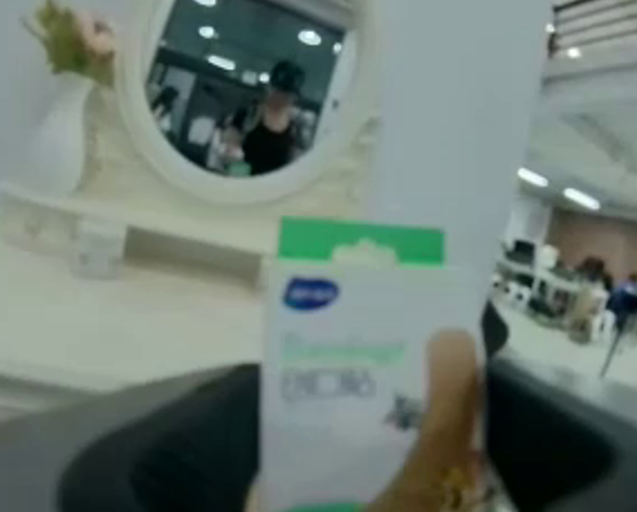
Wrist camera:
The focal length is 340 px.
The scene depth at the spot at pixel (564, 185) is 445.0 centimetres.
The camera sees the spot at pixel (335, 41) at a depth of 67.3 centimetres.
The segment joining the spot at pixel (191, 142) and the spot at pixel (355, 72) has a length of 38.6 centimetres.
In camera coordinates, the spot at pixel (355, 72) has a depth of 67.6 centimetres.
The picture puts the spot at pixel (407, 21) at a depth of 69.3 centimetres.
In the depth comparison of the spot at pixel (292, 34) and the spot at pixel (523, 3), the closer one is the spot at pixel (292, 34).
